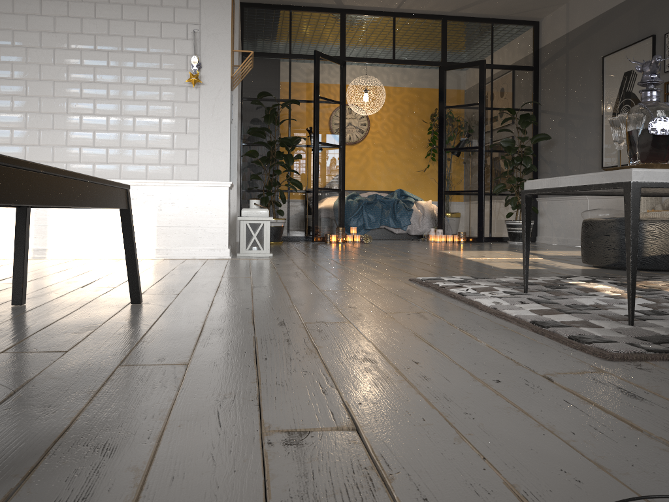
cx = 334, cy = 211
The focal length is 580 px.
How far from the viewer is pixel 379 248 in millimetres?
6091

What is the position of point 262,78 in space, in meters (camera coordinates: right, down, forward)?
(-0.90, -1.68, 7.29)

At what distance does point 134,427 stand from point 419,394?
53cm

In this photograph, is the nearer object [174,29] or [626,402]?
[626,402]

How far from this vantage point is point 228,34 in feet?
14.6

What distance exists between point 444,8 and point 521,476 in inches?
288

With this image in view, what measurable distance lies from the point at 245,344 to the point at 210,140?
122 inches

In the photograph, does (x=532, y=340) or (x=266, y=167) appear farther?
(x=266, y=167)

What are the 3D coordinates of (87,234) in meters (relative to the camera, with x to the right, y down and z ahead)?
(-1.85, 0.18, 4.33)

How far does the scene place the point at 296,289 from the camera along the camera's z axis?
2.71 m

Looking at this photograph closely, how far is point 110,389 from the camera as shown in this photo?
1.16 m

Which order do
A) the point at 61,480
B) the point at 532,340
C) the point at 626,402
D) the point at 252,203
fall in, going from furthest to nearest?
the point at 252,203, the point at 532,340, the point at 626,402, the point at 61,480

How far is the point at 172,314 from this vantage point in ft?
6.59

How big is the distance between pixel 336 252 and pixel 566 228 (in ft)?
11.0

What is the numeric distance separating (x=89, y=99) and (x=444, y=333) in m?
3.57

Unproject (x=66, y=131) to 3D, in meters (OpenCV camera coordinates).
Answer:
(-1.99, -0.60, 4.29)

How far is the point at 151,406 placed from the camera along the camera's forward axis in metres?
1.05

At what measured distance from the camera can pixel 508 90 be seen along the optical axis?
7790 millimetres

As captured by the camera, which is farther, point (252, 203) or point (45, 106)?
point (252, 203)

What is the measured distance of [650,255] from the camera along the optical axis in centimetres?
371

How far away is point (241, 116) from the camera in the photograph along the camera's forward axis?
7241 mm

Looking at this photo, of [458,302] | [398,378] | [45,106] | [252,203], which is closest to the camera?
[398,378]

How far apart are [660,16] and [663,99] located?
0.81 metres
